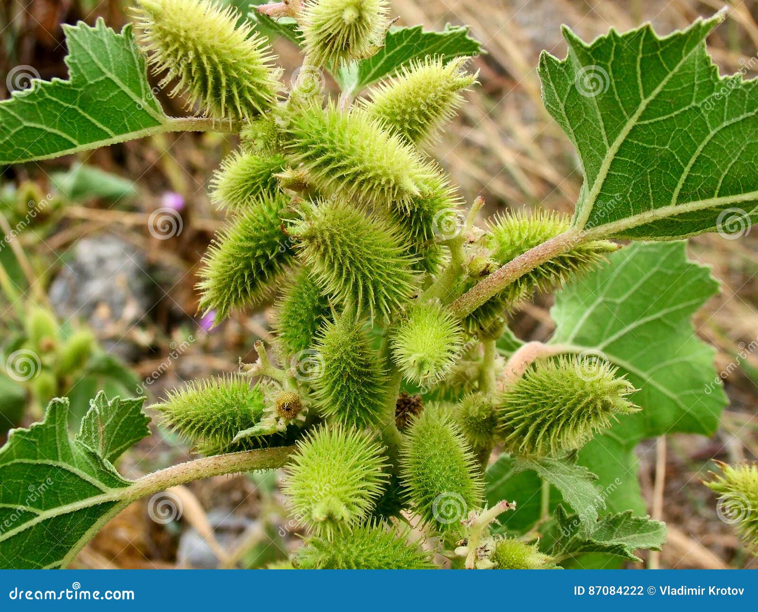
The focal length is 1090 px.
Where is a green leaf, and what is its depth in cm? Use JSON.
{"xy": [646, 353], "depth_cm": 21.8}
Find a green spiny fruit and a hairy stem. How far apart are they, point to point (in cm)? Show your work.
Green spiny fruit: at (544, 274), depth ≈ 16.9 cm
Hairy stem: at (208, 470), depth ≈ 16.8 cm
Gap in the image plane ≈ 6.0 cm
Depth gap = 16.9 − 16.8 = 0.1 cm
Straight-line distance = √(gap in the image plane² + depth gap²) = √(6.0² + 0.1²) = 6.0 cm
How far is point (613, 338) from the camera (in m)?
0.22
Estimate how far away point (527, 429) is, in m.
0.17
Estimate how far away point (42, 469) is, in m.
0.17
